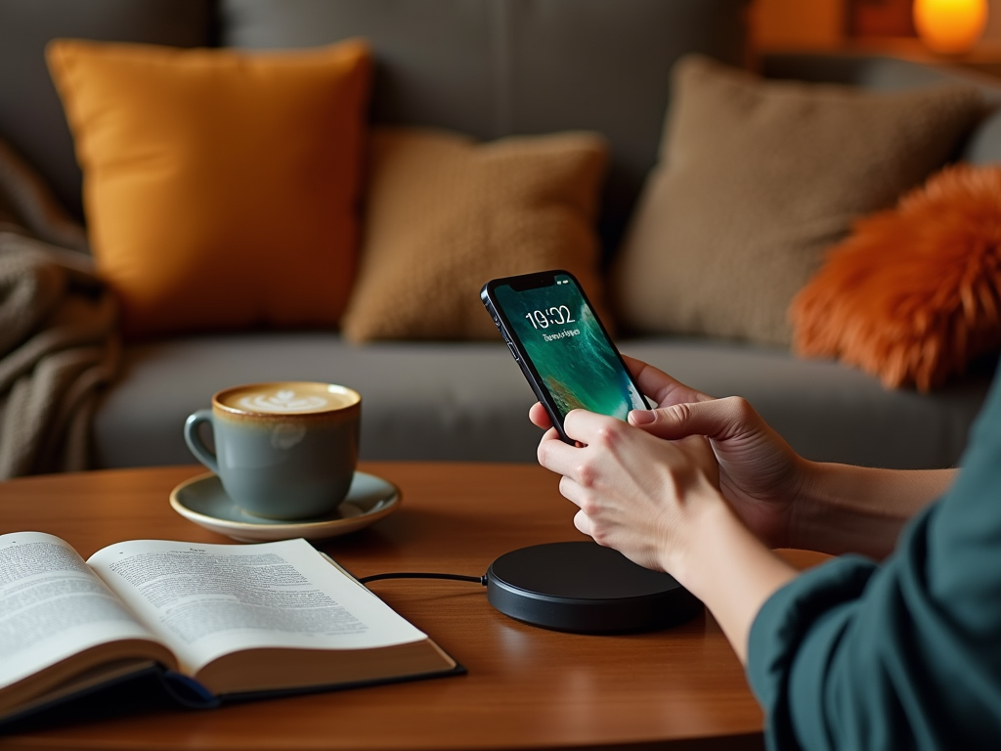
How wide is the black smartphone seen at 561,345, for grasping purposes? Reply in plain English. The black smartphone seen at 561,345 measures 5.9 centimetres across.
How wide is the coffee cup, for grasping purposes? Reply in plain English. The coffee cup measures 9.5 centimetres across.
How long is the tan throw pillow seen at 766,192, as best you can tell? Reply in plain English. From one end to the other, the tan throw pillow seen at 766,192 is roughly 48.6 centimetres.
